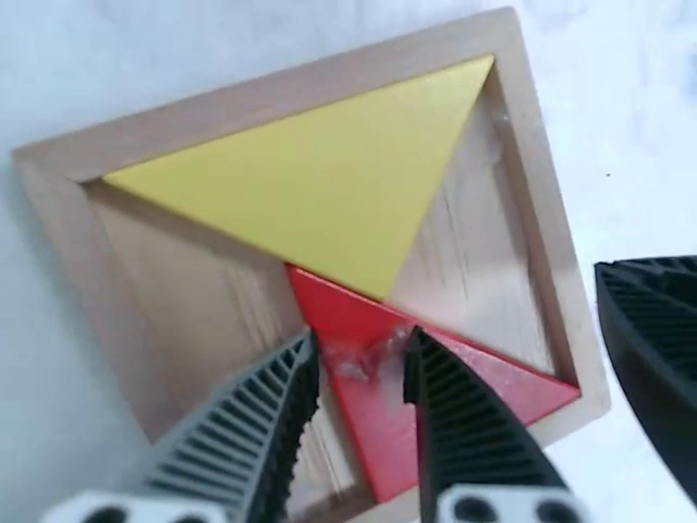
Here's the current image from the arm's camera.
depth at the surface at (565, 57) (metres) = 0.141
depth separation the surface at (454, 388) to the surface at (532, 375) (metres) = 0.047
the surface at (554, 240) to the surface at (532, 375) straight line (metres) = 0.042
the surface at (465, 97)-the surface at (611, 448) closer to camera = surface at (465, 97)
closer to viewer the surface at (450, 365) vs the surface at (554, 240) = surface at (450, 365)
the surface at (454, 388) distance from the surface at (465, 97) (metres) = 0.074
